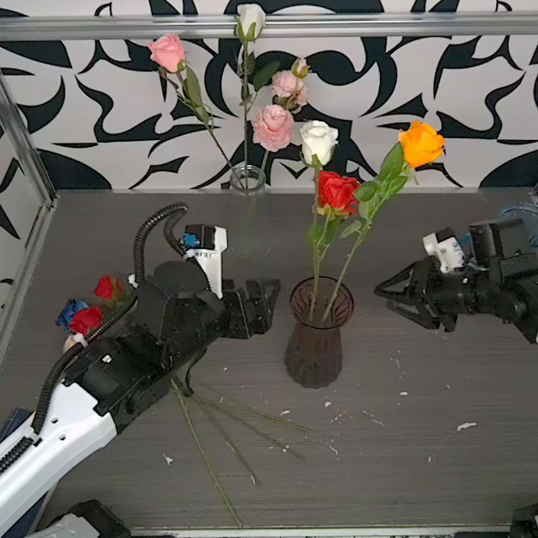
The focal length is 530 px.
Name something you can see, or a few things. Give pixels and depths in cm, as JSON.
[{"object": "white rose", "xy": [250, 18], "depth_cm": 89.5}, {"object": "pink rose single stem", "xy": [167, 52], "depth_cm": 85.2}, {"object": "dark red glass vase", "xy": [314, 356], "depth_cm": 94.6}, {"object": "clear glass vase", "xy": [250, 229], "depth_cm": 106.2}]
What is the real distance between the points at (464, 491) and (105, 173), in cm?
99.1
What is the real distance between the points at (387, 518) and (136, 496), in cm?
38.9
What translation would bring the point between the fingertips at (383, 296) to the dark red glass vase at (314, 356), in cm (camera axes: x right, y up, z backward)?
-9.4, -12.1, -14.5
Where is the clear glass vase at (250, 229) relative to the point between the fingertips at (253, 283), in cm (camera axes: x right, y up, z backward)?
-1.9, 8.6, -32.1
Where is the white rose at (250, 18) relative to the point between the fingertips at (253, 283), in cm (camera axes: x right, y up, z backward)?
-1.1, 44.0, -15.5
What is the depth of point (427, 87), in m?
1.095
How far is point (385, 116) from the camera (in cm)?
114.6
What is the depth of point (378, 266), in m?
0.802
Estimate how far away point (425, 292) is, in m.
0.693
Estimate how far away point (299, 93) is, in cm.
92.2
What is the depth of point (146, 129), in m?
1.169
